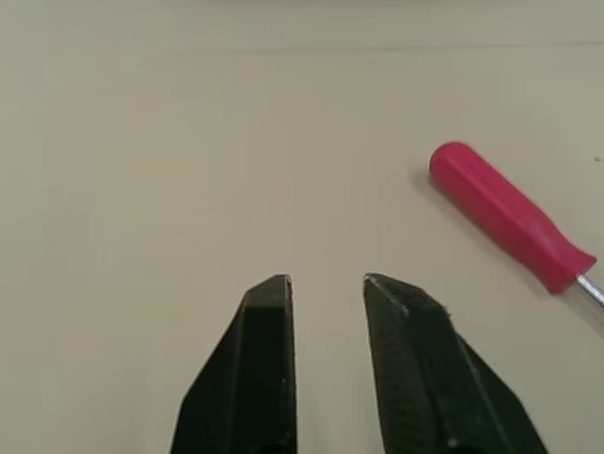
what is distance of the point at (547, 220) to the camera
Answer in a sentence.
The depth of the point at (547, 220) is 0.215 m.

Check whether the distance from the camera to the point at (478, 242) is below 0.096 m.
no

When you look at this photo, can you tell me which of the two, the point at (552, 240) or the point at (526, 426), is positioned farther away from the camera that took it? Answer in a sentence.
Looking at the point at (552, 240) and the point at (526, 426), the one further back is the point at (552, 240).

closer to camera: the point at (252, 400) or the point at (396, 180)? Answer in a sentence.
In the depth comparison of the point at (252, 400) and the point at (396, 180), the closer one is the point at (252, 400).

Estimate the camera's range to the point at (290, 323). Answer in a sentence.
The scene depth at the point at (290, 323) is 0.075 m.

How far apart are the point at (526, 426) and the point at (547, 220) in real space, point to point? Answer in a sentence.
Measured point to point, the point at (526, 426) and the point at (547, 220) are 0.175 m apart.

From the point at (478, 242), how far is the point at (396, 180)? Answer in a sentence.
The point at (478, 242) and the point at (396, 180) are 0.049 m apart.

